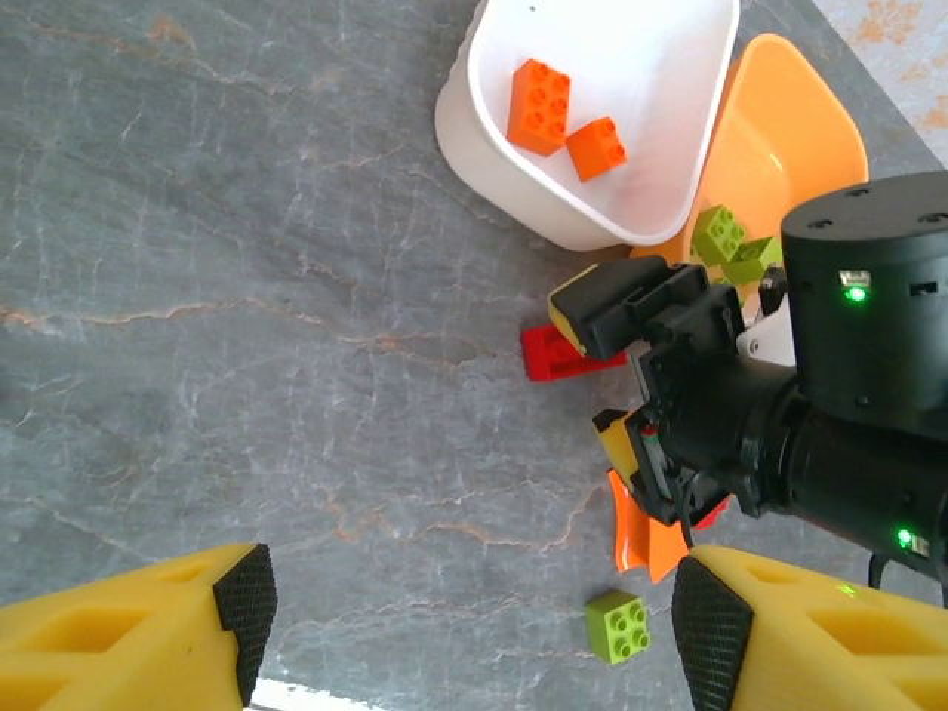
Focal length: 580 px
<question>Relative to the gripper, which way, right or left in the camera view, is the green square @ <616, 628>'s sideways misalignment?</question>
<answer>right</answer>
<question>With pixel rows counted downward from the top edge, which has the larger row number, the green square or the orange lego @ <541, 88>?</question>
<answer>the green square</answer>
